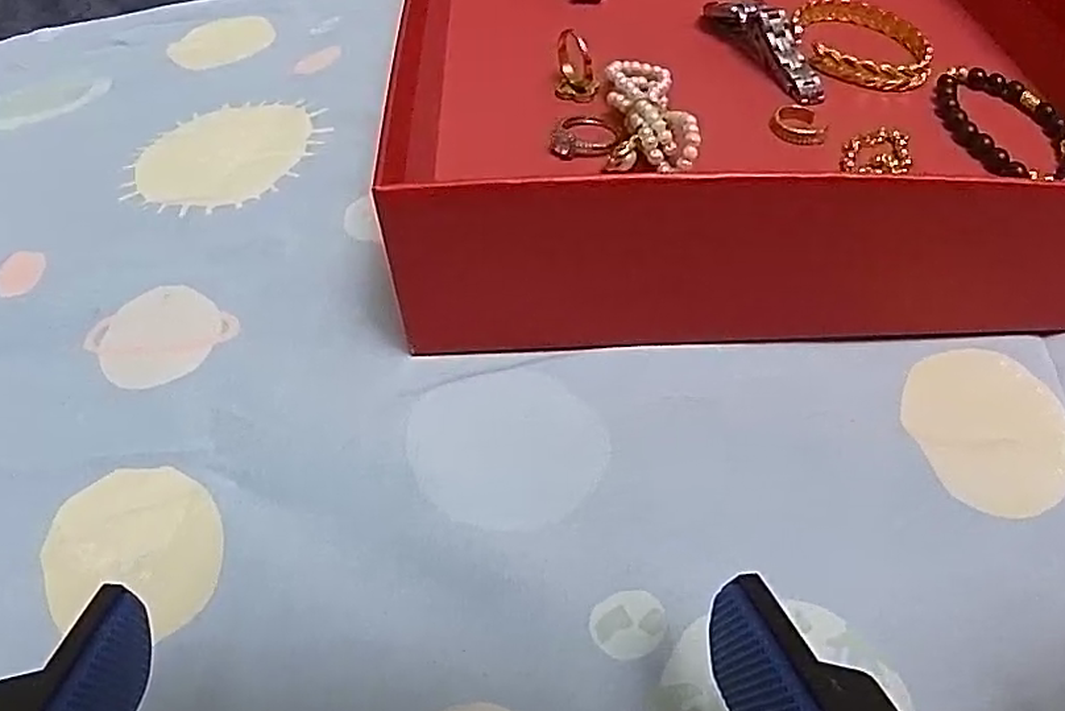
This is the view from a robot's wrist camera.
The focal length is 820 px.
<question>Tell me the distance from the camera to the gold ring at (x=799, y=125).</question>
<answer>Approximately 234 mm.</answer>
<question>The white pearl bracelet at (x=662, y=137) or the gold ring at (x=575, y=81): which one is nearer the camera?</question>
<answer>The white pearl bracelet.</answer>
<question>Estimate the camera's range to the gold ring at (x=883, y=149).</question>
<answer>Approximately 223 mm.</answer>
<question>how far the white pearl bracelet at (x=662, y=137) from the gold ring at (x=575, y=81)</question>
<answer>Approximately 50 mm.</answer>
